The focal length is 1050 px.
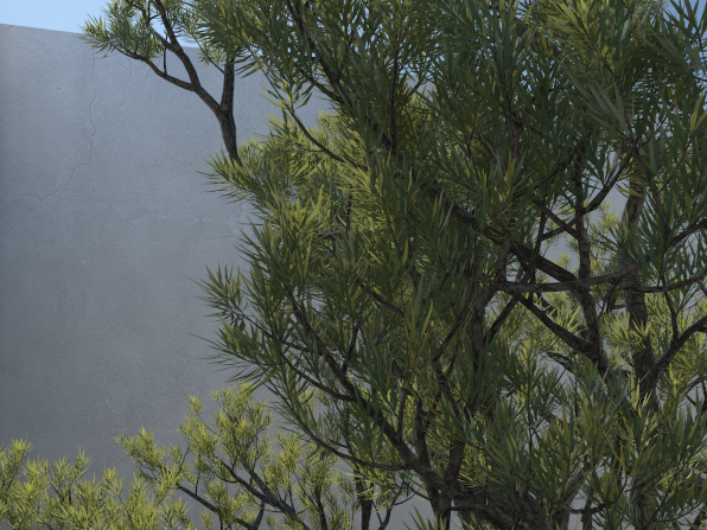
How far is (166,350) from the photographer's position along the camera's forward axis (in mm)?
4411

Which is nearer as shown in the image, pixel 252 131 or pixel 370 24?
pixel 370 24

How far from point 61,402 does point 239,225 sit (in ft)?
3.52

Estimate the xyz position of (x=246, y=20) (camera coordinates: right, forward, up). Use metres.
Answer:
(-0.06, 0.64, 0.14)

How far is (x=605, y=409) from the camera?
654mm

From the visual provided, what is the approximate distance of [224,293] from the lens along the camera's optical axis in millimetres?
659

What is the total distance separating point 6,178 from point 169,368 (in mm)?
1008

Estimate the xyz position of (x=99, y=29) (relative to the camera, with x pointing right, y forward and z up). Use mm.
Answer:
(-379, 1613, 348)

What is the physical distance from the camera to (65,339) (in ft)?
14.1

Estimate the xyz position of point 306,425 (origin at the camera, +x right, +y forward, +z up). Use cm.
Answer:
(-3, 67, -10)

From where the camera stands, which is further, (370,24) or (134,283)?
(134,283)

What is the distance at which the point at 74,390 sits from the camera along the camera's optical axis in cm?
426

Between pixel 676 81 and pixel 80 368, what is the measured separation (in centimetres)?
400

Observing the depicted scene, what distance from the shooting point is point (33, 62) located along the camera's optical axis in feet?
14.5

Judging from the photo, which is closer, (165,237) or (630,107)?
(630,107)

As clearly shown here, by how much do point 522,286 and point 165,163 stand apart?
4055mm

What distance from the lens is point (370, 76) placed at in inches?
25.8

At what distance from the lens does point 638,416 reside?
708 millimetres

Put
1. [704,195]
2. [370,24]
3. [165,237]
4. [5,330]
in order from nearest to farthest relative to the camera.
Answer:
[704,195] < [370,24] < [5,330] < [165,237]

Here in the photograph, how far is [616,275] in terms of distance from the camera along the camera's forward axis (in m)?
0.56

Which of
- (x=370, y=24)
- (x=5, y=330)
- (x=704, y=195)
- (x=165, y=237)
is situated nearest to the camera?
(x=704, y=195)

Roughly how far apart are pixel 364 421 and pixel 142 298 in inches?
153

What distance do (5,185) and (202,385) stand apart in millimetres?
1140
